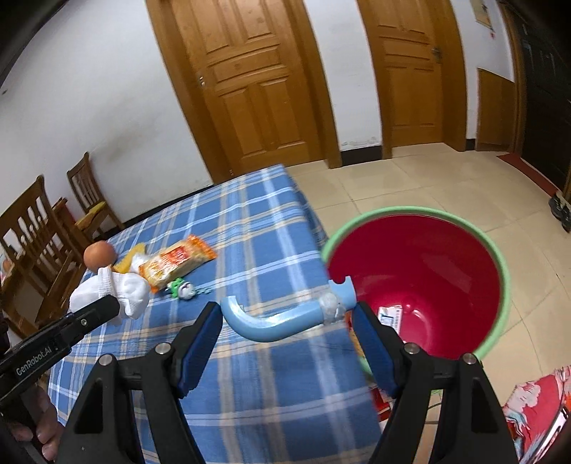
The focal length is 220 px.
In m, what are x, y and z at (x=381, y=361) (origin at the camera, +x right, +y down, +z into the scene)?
(0.038, 0.044, 0.072)

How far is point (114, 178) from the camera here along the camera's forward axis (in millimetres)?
1345

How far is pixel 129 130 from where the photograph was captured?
1.129m

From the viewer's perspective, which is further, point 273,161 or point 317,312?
point 273,161

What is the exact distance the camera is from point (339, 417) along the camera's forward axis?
0.119 m

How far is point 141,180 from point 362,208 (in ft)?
5.388

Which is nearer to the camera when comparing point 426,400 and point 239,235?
point 426,400

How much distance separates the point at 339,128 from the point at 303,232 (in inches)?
55.41

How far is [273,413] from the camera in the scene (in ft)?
0.434

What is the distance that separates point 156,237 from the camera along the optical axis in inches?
14.36

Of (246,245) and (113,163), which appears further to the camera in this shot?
(113,163)

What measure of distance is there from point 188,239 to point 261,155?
1.572 m

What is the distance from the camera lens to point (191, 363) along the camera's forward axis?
0.071 metres

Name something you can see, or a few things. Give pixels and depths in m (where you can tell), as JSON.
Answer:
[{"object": "red patterned cloth", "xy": [536, 403]}, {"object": "wrapper", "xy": [390, 314], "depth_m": 0.403}]

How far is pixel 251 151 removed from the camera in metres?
1.643

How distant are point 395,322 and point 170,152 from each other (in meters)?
1.661

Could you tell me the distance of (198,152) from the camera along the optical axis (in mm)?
1382

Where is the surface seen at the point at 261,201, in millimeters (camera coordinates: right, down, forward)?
(-39, -75, 343)
